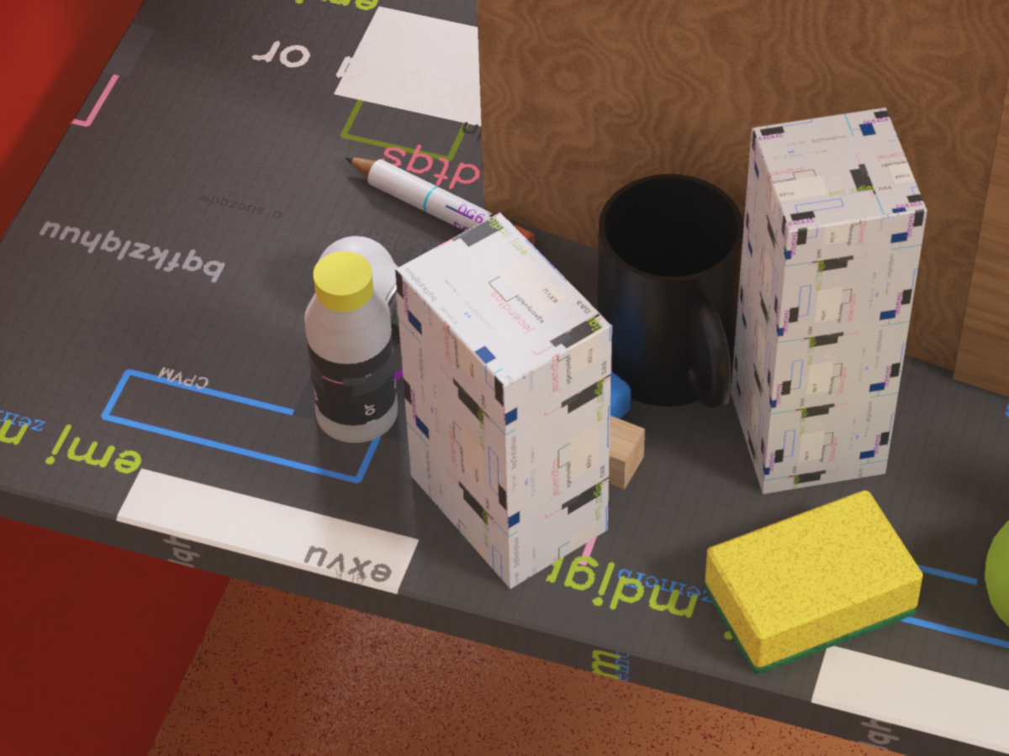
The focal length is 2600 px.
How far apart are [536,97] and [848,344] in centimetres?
24.0

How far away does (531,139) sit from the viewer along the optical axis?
1.439m

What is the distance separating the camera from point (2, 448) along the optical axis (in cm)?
140.1

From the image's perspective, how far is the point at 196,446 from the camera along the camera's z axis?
1400 millimetres

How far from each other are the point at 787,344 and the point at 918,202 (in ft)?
0.338

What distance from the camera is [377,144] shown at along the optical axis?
154.0 cm

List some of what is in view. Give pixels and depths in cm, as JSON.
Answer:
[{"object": "box", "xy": [824, 297], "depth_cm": 125.4}]

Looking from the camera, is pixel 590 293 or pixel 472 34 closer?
pixel 590 293

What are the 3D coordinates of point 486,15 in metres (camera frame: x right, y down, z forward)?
(-0.010, -0.193, 1.382)

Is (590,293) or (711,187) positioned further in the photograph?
(590,293)

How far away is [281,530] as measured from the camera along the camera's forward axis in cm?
136.4

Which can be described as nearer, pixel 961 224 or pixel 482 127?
pixel 961 224

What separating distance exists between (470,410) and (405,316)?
0.188 ft

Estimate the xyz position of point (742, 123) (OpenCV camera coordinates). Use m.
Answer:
(0.124, -0.133, 1.355)

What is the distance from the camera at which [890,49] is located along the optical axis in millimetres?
1270

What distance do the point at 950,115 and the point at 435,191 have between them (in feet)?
1.096

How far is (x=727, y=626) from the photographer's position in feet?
4.321

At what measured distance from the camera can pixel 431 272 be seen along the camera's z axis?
125.2 centimetres
